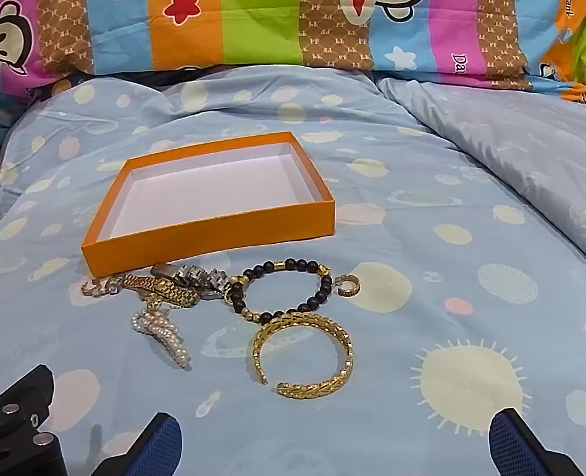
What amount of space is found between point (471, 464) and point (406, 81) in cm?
74.8

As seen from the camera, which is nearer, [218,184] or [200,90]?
[218,184]

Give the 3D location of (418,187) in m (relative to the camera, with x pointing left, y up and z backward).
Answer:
(-0.131, 0.057, -0.392)

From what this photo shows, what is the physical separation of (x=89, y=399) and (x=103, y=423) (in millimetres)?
22

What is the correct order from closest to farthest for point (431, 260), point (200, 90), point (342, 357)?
point (342, 357) < point (431, 260) < point (200, 90)

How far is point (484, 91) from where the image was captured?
739mm

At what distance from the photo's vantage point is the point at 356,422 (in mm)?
174

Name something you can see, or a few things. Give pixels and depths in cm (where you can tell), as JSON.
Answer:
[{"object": "empty orange box", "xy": [212, 238], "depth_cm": 29.9}, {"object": "gold watch band", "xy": [160, 287]}, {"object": "dark bead bracelet", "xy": [283, 289]}, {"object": "pearl bracelet", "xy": [160, 331]}, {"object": "gold cuff bangle", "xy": [302, 355]}, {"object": "silver watch", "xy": [192, 273], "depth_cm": 26.8}]

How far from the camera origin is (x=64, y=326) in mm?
249

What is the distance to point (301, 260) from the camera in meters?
0.278

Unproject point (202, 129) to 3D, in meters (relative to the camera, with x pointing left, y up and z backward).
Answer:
(0.145, 0.177, -0.590)

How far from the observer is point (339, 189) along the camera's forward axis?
0.389m

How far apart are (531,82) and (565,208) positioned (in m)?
0.647

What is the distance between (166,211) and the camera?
379mm

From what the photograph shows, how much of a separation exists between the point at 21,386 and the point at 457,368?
220 millimetres

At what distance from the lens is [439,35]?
28.24 inches

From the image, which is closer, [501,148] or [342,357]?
[342,357]

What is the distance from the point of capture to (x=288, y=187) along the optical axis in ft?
1.316
